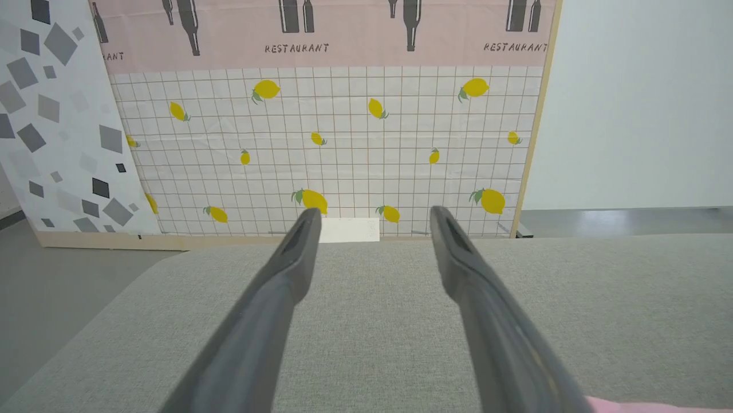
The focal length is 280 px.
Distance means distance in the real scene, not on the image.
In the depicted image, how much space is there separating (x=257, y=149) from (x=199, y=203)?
0.296 metres

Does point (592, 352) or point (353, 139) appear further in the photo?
point (353, 139)

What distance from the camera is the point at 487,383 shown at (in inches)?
2.37

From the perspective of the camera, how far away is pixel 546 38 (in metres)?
0.716

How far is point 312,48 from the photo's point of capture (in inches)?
29.04

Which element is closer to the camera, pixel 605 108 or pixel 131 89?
pixel 131 89

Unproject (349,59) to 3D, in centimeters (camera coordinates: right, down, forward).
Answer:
(-4.1, -36.3, 74.8)

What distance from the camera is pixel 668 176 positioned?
1.044 meters

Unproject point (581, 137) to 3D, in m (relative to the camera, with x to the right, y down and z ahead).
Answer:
(0.788, -0.210, 0.992)

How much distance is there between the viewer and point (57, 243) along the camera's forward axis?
1.039 meters

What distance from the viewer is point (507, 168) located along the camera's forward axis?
2.805 ft

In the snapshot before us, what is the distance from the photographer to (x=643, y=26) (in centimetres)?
84.3

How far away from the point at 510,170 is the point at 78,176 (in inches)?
55.83

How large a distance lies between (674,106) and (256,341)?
58.09 inches

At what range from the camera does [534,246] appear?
1.344 feet

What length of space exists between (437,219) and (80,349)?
396mm

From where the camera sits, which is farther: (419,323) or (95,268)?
(95,268)

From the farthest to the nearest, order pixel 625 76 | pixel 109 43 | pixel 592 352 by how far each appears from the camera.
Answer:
pixel 625 76 → pixel 109 43 → pixel 592 352

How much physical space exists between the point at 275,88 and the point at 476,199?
69.6 centimetres

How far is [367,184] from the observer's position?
0.891 m

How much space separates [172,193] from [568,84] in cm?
138.1

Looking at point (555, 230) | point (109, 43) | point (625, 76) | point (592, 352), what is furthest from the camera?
point (555, 230)

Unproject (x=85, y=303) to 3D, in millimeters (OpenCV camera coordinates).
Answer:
(-856, 333, 817)
